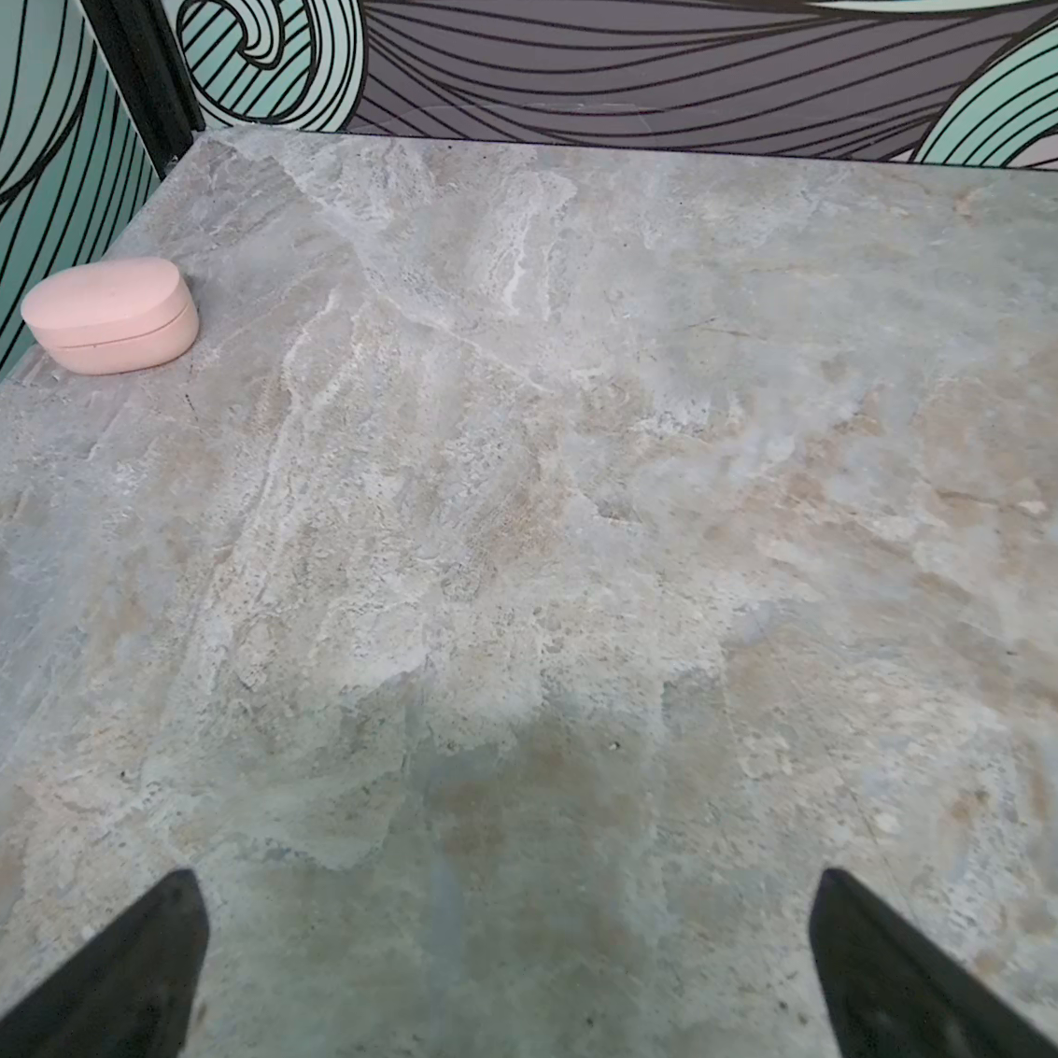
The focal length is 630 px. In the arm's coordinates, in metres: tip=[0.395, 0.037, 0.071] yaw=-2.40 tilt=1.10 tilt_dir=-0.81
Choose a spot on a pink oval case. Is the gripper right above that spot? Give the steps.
Pink oval case: pixel (112, 315)
Going straight down, the gripper lands at: (518, 936)
Offset right in the picture ~ -0.153 m
Offset up in the picture ~ 0.189 m
Picture right, in the arm's axes = (cos(yaw), sin(yaw)) = (cos(-2.40), sin(-2.40)) = (-0.737, -0.675)
Picture up, in the arm's axes = (-sin(yaw), cos(yaw)) = (0.675, -0.737)
Move = offset right * picture right + offset up * picture up = -0.153 * (-0.737, -0.675) + 0.189 * (0.675, -0.737) = (0.240, -0.036) m
Goal = tip + move = (0.395, 0.037) + (0.240, -0.036) = (0.635, 0.001) m
Length of the move = sqrt(0.240**2 + (-0.036)**2) = 0.243 m
Lined up (within 0.02 m)? 0.243 >= 0.02, so no
